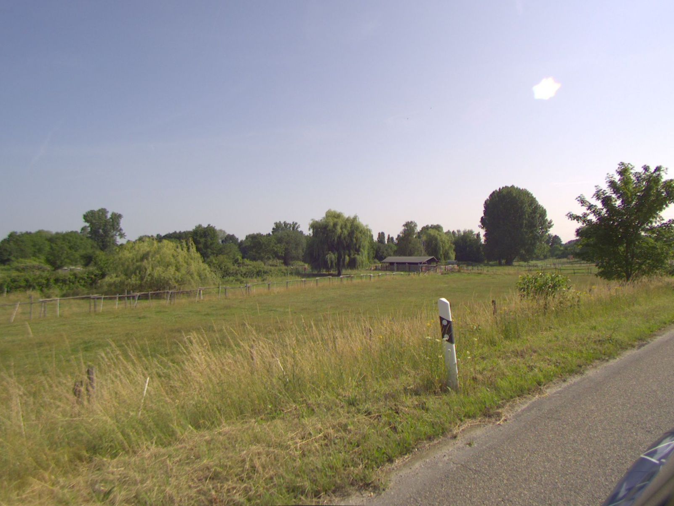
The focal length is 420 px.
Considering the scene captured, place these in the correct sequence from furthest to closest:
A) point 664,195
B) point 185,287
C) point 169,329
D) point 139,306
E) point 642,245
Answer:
point 185,287 > point 139,306 > point 642,245 > point 664,195 > point 169,329

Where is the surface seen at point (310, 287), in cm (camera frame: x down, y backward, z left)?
(414, -5174, 341)

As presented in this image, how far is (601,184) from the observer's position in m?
24.5

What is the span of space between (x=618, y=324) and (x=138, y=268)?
42.0m

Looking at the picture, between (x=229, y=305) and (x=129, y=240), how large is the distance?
2026 cm

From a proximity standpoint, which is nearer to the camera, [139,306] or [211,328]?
[211,328]

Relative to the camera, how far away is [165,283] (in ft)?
138

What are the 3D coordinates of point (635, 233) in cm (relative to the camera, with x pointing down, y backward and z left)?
(-92, -2141, -1469)

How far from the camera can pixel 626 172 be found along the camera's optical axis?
21.9 m

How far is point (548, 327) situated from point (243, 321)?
15.8 meters

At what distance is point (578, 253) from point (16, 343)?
27.2m

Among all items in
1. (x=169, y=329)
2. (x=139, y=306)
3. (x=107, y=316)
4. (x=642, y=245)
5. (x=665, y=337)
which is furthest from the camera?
(x=139, y=306)

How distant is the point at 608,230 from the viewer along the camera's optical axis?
72.7ft

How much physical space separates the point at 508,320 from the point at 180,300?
112 feet

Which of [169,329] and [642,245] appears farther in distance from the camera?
[642,245]

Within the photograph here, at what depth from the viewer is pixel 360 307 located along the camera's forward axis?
1180 inches

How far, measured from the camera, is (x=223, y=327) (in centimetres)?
2090

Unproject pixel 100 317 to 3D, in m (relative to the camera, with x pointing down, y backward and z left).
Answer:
(4.14, -27.31, 15.85)

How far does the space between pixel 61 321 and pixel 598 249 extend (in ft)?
100

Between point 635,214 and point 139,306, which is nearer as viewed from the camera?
point 635,214

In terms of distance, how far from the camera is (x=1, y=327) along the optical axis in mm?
22848

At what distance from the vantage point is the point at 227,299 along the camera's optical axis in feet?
128

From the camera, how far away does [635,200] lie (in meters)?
23.6
